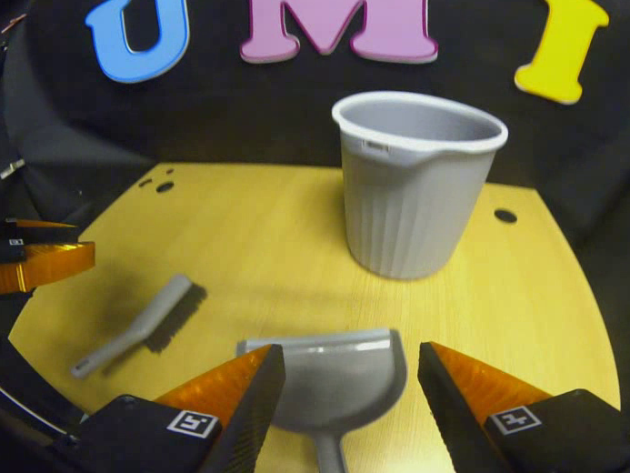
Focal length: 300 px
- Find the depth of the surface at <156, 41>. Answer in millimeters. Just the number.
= 396
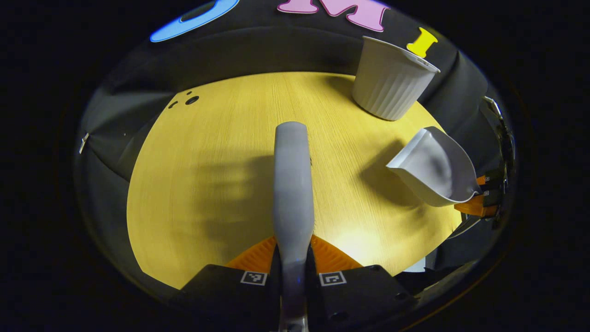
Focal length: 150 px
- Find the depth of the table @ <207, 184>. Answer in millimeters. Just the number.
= 211
